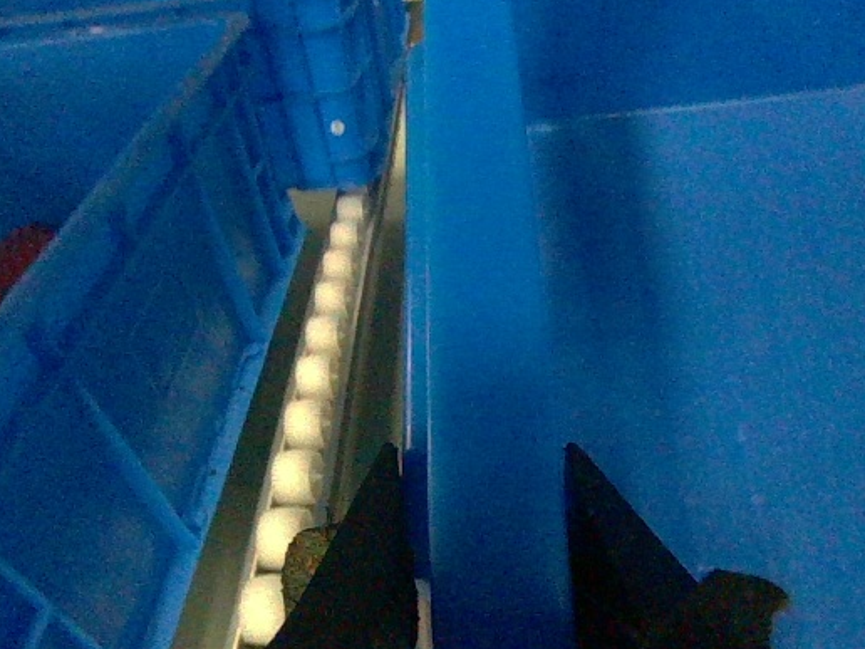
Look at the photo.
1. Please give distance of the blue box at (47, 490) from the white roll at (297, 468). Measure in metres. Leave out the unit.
0.149
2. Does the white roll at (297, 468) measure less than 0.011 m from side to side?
No
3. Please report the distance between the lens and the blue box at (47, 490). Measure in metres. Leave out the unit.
0.235
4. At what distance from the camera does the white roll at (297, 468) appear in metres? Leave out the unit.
0.369
